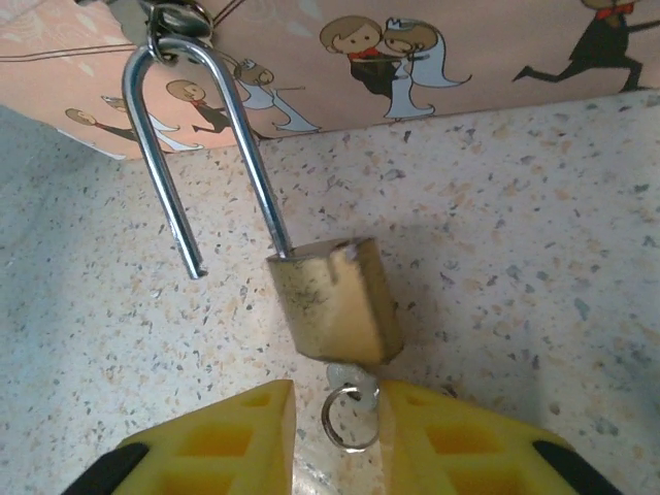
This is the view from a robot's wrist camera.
Is the key at x=349, y=376 nearer than 200 mm to the camera or not? Answer yes or no.
yes
For this image, determine the depth of the spot at x=591, y=30. In millimetres, please. Answer in a sentence.
I'd say 74 mm.
Please estimate how far the key at x=349, y=376 lies from the spot at x=29, y=81. In millimetres, please. Tell me briefly.
Best guess: 135 mm.
Could you estimate how far the spot at x=10, y=262 is from the camera, in millimetres? Tell me briefly.
Somewhere near 226 mm.
Depth of the spot at x=29, y=81 from the viewer, in millimetres? Tell me briefly.
Estimated at 128 mm.
